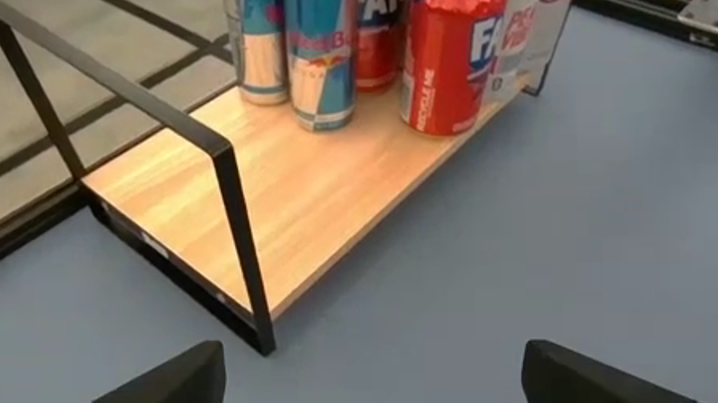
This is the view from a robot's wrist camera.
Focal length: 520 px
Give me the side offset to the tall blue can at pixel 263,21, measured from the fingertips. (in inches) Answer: left 2.3 in
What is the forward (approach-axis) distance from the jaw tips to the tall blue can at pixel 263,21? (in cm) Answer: approximately 33.8 cm
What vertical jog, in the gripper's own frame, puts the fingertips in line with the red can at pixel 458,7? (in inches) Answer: up 4.1 in
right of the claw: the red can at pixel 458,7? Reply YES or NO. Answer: YES
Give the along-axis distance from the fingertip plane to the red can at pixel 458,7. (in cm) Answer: approximately 28.0 cm
